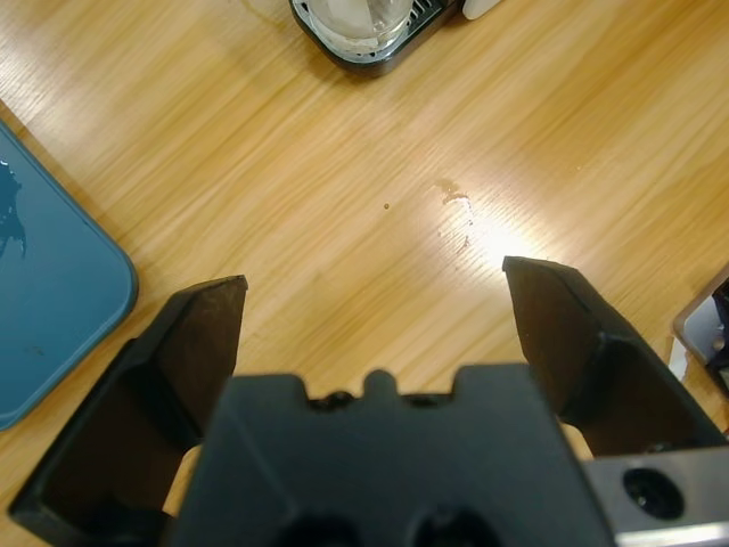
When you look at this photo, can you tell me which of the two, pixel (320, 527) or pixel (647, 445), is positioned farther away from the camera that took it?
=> Pixel (647, 445) is further.
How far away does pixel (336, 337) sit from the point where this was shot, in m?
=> Close to 0.250 metres.
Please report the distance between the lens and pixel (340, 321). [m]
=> I'd say 0.250 metres.
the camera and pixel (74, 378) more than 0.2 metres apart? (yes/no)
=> Yes
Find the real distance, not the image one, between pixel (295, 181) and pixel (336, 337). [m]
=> Around 0.116 metres.
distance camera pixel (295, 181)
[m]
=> Roughly 0.241 metres from the viewpoint.
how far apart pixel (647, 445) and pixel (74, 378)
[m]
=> My estimate is 0.321 metres.
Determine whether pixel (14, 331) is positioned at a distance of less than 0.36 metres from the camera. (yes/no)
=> Yes
